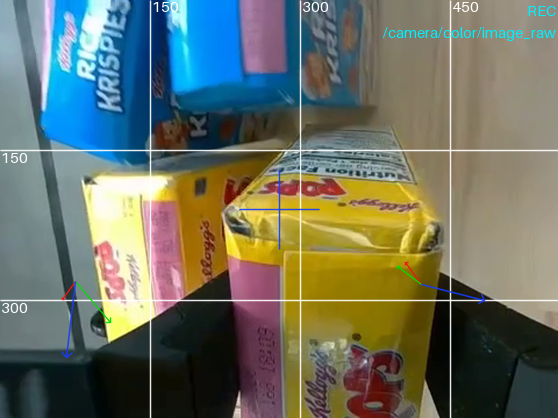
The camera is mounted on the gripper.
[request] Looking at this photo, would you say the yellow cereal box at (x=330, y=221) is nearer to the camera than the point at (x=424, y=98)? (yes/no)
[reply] yes
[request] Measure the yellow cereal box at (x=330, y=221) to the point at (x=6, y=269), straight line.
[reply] 2382 mm
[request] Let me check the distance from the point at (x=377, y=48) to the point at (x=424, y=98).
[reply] Looks like 45 mm.
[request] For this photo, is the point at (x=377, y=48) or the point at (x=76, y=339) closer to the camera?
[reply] I'd say the point at (x=377, y=48).
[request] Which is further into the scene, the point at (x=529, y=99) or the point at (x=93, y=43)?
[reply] The point at (x=529, y=99) lies farther out.
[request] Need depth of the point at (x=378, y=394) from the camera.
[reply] Maybe 75 mm.
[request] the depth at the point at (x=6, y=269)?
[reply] Approximately 1973 mm.
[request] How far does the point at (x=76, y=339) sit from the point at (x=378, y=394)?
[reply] About 2148 mm, straight-line.
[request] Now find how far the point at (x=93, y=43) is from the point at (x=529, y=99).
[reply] Somewhere around 226 mm.
